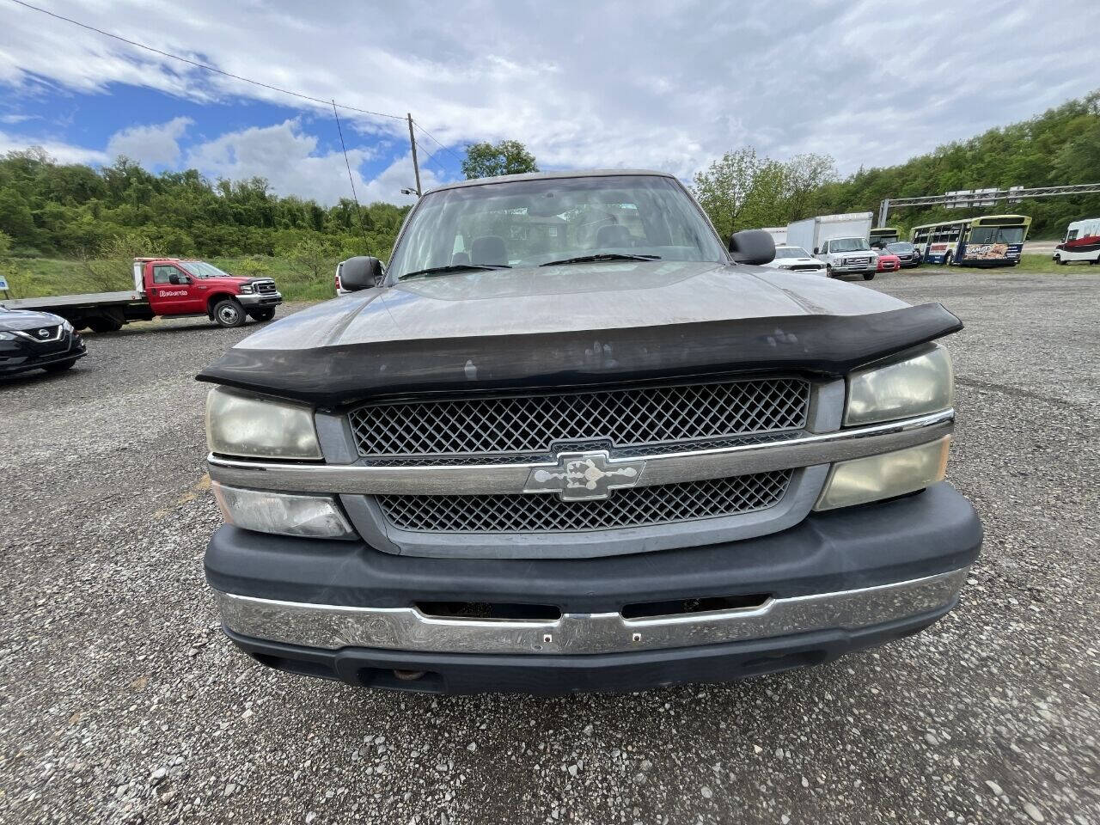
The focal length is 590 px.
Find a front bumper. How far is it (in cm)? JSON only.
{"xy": [591, 632], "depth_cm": 142.7}
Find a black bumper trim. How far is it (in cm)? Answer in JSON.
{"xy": [619, 577], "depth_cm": 141.8}
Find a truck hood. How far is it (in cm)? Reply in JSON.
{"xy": [572, 333], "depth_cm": 140.8}
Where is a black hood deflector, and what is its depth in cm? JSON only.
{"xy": [583, 358], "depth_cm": 136.8}
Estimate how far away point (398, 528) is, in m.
1.535
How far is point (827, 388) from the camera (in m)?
1.477
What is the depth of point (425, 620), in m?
1.452
